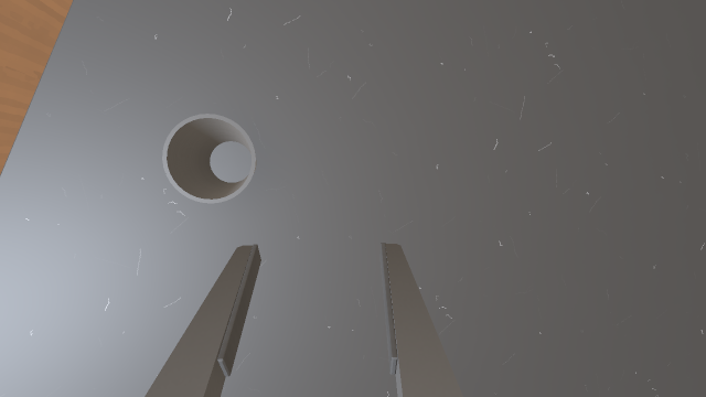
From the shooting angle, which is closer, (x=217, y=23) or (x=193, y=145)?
(x=193, y=145)

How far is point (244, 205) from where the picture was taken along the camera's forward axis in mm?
354

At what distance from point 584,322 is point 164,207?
1.573ft

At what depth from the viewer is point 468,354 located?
402mm

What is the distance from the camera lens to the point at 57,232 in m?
0.33

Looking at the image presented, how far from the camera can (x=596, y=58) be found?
1.306ft

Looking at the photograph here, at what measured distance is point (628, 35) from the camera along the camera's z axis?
40.2 centimetres

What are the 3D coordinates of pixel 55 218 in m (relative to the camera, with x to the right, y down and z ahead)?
(-0.275, 0.019, 0.330)

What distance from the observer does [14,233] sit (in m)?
0.33

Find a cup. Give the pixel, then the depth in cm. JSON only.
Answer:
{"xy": [209, 158], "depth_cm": 34.0}

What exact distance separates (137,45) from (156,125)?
7.3 centimetres

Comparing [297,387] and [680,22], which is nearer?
[297,387]

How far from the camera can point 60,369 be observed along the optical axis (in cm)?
34.0

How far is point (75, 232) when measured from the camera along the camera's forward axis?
0.33 metres

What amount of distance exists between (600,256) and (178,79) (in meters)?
0.49

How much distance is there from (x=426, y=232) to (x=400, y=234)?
0.03 meters

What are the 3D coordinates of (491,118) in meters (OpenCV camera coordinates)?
(0.149, -0.086, 0.385)

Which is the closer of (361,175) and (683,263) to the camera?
(361,175)
